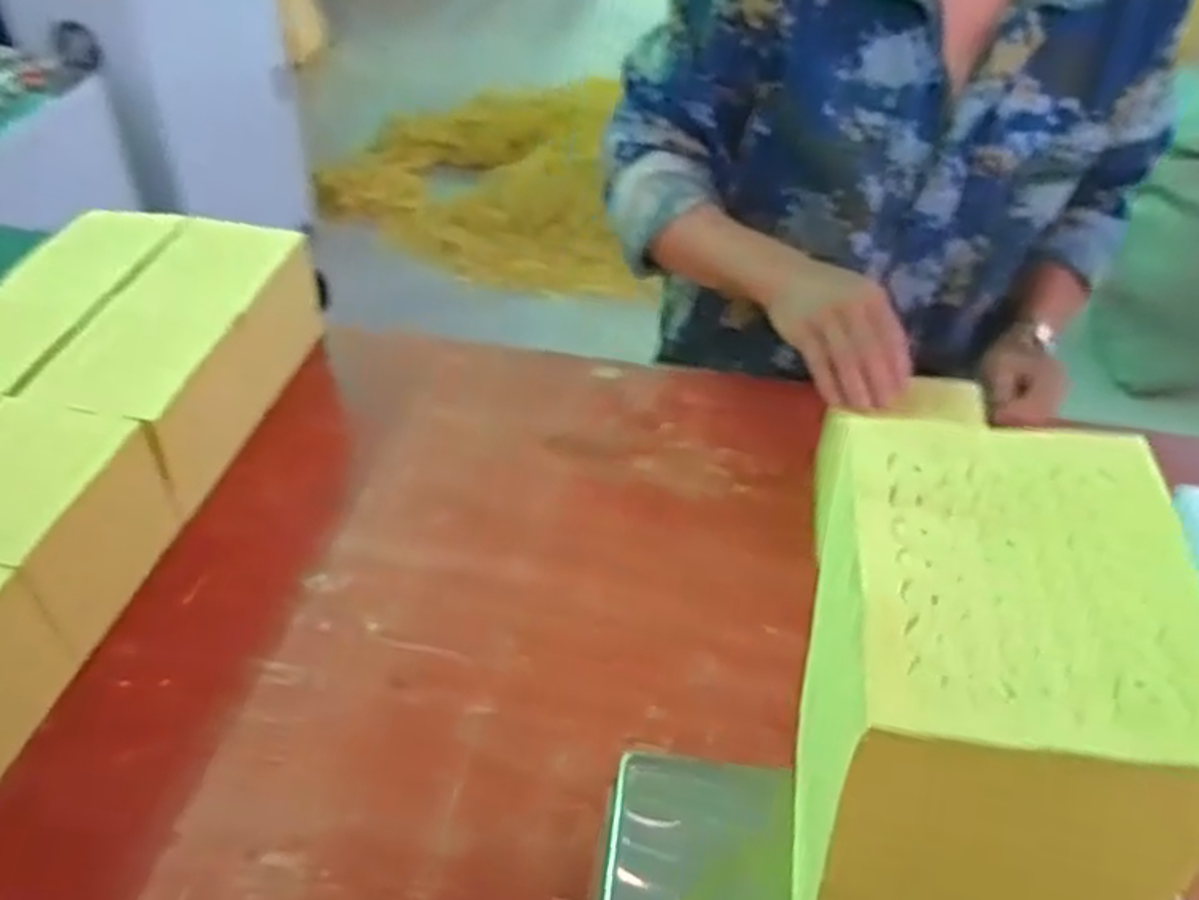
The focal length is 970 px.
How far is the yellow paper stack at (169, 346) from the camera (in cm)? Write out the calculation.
Endpoints: (306, 238), (157, 450)
Physical span: about 24.4 cm
Span in the image = sqrt((306 - 157)^2 + (450 - 238)^2) = 259 px
Depth = focal length * physical span / span in the image = 970 * 24.4 / 259 = 91.4 cm
